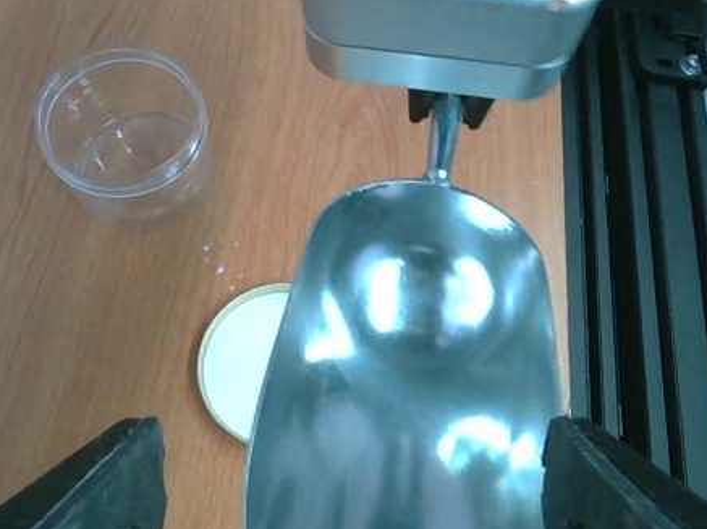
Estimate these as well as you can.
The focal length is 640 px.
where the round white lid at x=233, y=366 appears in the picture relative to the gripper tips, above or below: above
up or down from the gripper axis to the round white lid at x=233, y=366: down
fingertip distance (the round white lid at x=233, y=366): 0.24 m
